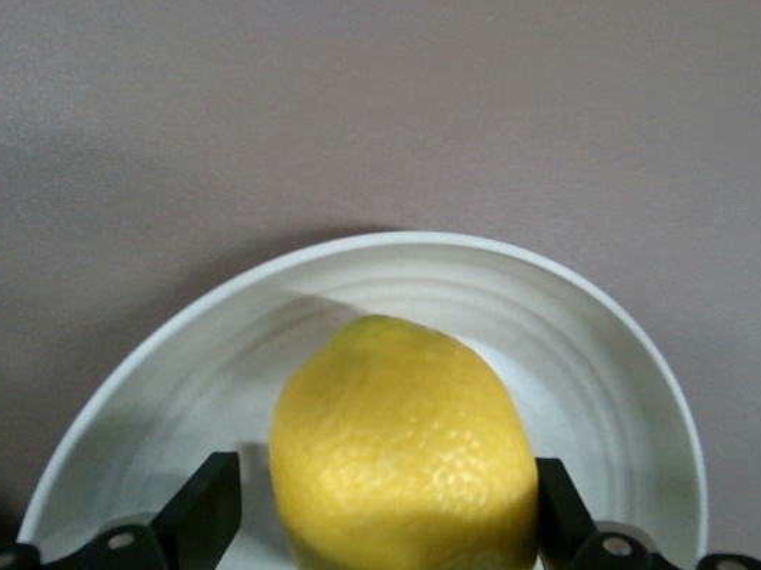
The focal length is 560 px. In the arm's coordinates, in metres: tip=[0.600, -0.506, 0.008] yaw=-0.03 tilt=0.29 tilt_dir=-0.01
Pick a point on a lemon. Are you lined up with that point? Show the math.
Lemon: at (404, 467)
Going straight down, the gripper lands at: (386, 488)
Error right in the image ≈ -0.007 m, after correcting for the viewing angle (in raw pixels, the point is right of the landing spot)
Error up in the image ≈ 0.028 m
Image right, in the arm's axes = (cos(yaw), sin(yaw)) = (cos(-0.03), sin(-0.03)) = (1.000, -0.030)
Image up, in the arm's axes = (-sin(yaw), cos(yaw)) = (0.030, 1.000)
Move = error right * image right + error up * image up = -0.007 * (1.000, -0.030) + 0.028 * (0.030, 1.000) = (-0.006, 0.028) m
Goal = tip + move = (0.600, -0.506) + (-0.006, 0.028) = (0.594, -0.478) m
Length of the move = sqrt((-0.006)^2 + 0.028^2) = 0.029 m
Lined up (within 0.02 m)? 0.029 >= 0.02, so no
